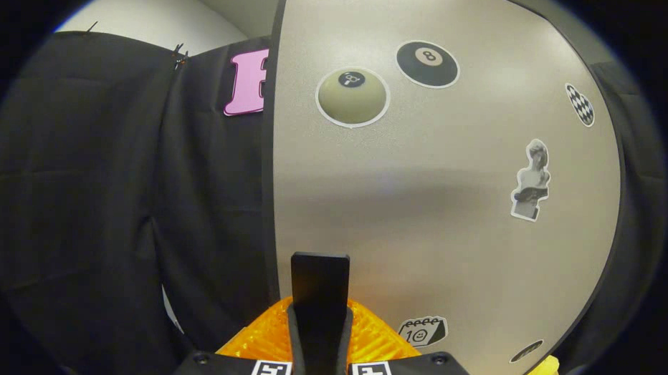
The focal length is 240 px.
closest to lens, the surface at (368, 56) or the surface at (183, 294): surface at (368, 56)
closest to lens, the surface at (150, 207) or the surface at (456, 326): surface at (456, 326)
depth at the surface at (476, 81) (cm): 12.8
